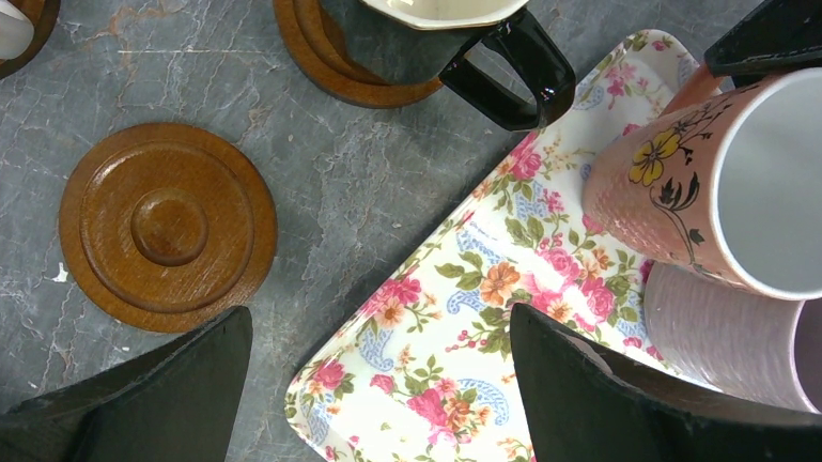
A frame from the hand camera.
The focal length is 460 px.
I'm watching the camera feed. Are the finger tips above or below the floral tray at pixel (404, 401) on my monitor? above
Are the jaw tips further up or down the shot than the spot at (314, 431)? up
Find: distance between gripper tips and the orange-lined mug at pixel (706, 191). 12.1 centimetres
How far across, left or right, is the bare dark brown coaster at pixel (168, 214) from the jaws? left 11.2 centimetres
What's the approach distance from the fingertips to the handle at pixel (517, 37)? 6.8 centimetres
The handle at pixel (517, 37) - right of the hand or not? yes
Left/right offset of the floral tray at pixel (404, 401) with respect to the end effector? right 1.4 centimetres
